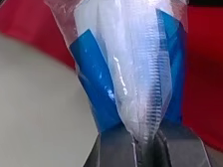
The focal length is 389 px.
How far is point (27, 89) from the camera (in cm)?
19.4
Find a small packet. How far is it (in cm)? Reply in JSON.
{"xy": [129, 43], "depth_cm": 9.7}
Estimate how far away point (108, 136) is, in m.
0.083
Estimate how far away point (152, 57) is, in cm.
9.5
